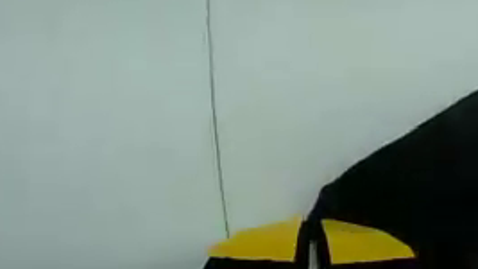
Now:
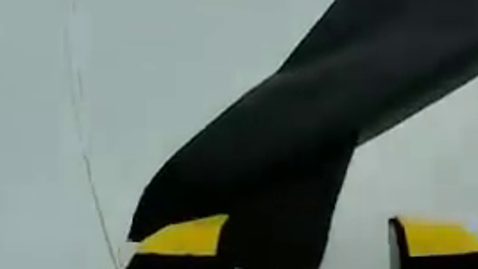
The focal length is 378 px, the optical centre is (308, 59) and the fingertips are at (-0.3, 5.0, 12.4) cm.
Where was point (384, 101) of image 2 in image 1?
out of view
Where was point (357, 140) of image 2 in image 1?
out of view
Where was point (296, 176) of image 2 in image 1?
[476, 201]
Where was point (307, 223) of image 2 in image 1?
[472, 263]
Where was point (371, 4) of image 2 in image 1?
out of view
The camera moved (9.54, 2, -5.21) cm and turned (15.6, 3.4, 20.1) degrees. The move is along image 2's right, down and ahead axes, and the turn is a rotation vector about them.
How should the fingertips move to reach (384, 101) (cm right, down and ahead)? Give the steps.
Match in image 1: out of view, so can't triangulate
Estimated depth ≈ 18.5 cm
Right of the camera = (x - centre x) × depth / focal length = (384 - 308) × 18.5 / 378 = 3.7 cm
Down from the camera = (y - centre y) × depth / focal length = (101 - 59) × 18.5 / 378 = 2.1 cm
Offset = (right, down, depth) - fingertips = (3.7, 2.1, 18.5) - (-0.3, 5.0, 12.4) = (4.0, -2.9, 6.1) cm
Between the fingers? no
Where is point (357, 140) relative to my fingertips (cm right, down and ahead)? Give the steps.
Match in image 1: out of view, so can't triangulate
Estimated depth ≈ 17.4 cm
Right of the camera = (x - centre x) × depth / focal length = (357 - 308) × 17.4 / 378 = 2.3 cm
Down from the camera = (y - centre y) × depth / focal length = (140 - 59) × 17.4 / 378 = 3.7 cm
Offset = (right, down, depth) - fingertips = (2.3, 3.7, 17.4) - (-0.3, 5.0, 12.4) = (2.6, -1.3, 5.0) cm
Between the fingers? no
